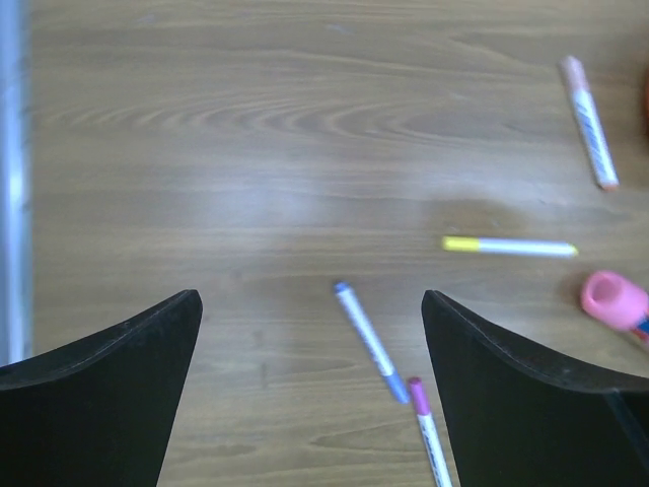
**How far off is the blue-capped pen seen at <369, 337> from whoever took this picture? No need to be exact. Reply in plain English.**
I'd estimate 349 millimetres.

**Estimate how far from the lens pixel <146, 293> is. No need to be exact. Reply in plain English.**
I'd estimate 340 millimetres.

**closer to camera: pixel <174, 302> or the magenta-capped pen seen at <428, 426>? Reply in plain English.**
That's pixel <174, 302>.

**I want to know how far pixel <60, 223> is from the camera. No need to be exact. Reply in plain English.**
Somewhere near 331 millimetres.

